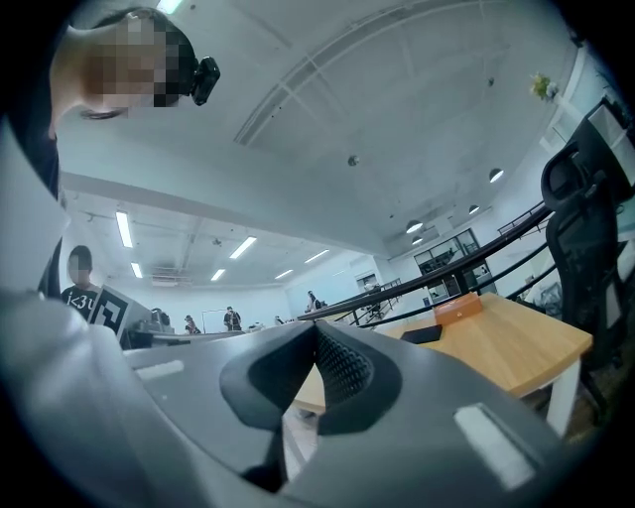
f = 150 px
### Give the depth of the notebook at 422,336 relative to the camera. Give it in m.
0.58 m

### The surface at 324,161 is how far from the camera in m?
2.80 m

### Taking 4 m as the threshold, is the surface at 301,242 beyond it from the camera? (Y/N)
Y

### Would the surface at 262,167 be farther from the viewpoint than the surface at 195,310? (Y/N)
N

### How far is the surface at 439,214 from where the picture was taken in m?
5.45 m

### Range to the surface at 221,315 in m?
5.05 m

